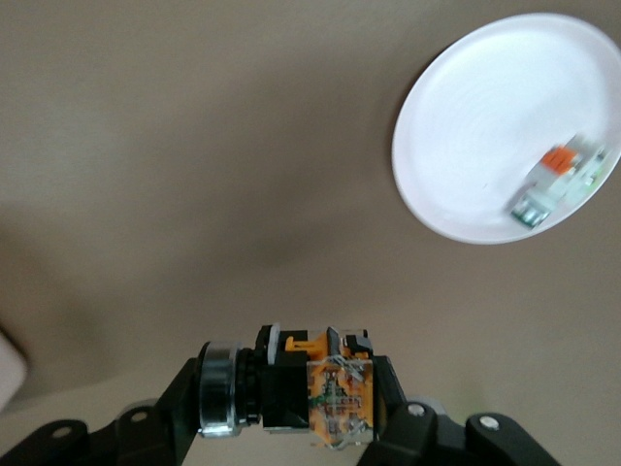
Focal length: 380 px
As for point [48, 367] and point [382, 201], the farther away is point [48, 367].
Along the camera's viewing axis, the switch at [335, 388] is 134 millimetres out.
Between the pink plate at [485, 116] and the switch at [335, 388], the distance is 270 millimetres.
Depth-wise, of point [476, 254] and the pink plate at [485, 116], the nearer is the pink plate at [485, 116].
